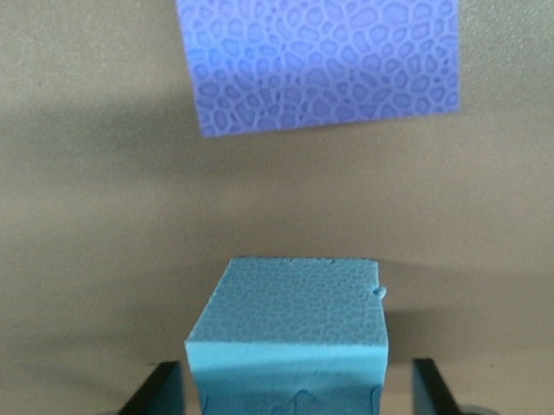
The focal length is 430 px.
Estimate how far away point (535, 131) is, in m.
0.15
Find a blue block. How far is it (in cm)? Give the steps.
Position in the image: (288, 339)
Opposite edges: (192, 371), (384, 371)
Span in pixels = 384 - 192 = 192 px
Physical span: about 5.6 cm
Depth = focal length * physical span / span in pixels = 430 * 5.6 / 192 = 12.5 cm
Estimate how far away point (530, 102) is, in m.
0.14
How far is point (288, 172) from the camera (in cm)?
15.6
